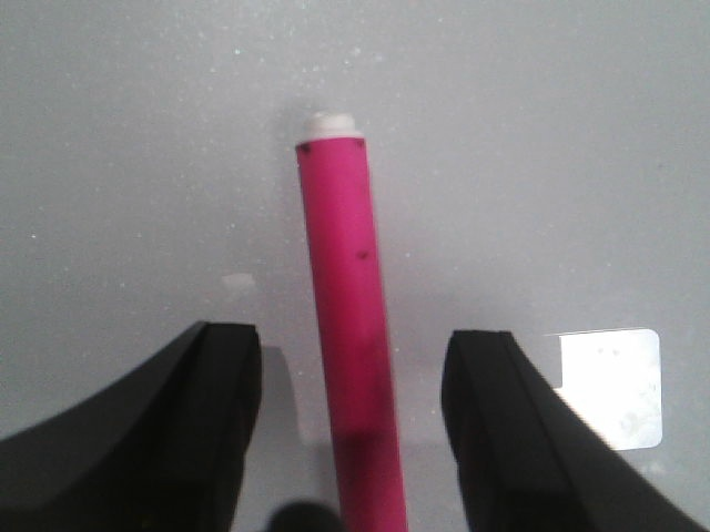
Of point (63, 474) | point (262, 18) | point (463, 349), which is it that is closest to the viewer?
point (63, 474)

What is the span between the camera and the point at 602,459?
0.245 ft

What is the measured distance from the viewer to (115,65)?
0.128m

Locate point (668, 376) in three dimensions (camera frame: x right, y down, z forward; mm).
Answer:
(76, 33, 133)

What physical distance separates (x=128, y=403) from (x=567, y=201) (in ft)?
0.337

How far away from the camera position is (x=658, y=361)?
13.2cm

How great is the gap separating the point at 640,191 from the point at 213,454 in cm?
11.0

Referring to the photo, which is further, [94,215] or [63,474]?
[94,215]

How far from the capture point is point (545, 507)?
70 mm

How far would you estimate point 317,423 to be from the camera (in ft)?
0.440

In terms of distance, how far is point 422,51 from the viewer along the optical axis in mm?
127

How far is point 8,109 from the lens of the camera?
12.9 centimetres

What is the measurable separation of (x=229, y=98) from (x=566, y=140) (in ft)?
0.262

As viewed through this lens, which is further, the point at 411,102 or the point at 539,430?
the point at 411,102

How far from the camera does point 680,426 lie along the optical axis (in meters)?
0.134

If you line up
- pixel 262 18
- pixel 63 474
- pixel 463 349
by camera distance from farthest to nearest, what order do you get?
1. pixel 262 18
2. pixel 463 349
3. pixel 63 474

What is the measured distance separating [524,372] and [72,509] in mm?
71

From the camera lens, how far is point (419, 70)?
128 millimetres

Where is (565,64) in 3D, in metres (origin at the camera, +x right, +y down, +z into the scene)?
(0.049, -0.041, 0.128)

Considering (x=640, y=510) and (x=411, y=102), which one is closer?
(x=640, y=510)

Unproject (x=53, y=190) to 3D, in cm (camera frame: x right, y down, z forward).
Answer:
(-7.2, -1.2, 13.0)

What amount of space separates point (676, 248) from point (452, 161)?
0.057 metres
